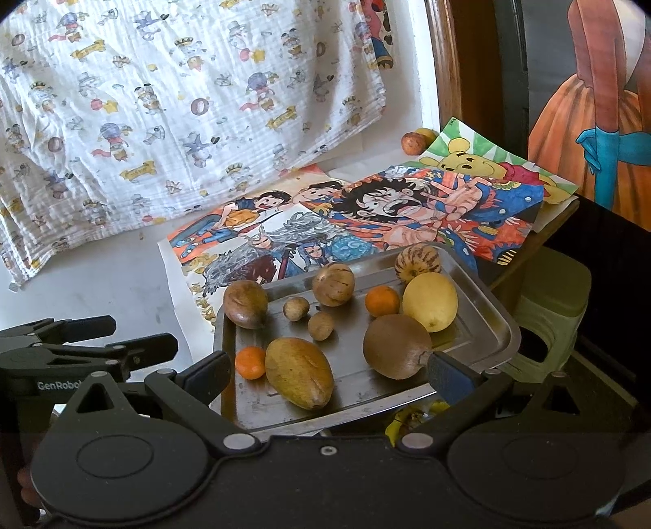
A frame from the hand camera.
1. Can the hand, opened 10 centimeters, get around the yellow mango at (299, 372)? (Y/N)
Y
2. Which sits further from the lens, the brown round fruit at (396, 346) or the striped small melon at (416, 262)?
striped small melon
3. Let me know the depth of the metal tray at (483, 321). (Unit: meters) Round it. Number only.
0.28
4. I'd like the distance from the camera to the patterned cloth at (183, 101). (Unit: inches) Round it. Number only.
18
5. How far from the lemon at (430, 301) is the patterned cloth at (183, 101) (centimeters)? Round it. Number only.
53
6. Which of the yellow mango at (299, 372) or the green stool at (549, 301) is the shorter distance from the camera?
yellow mango
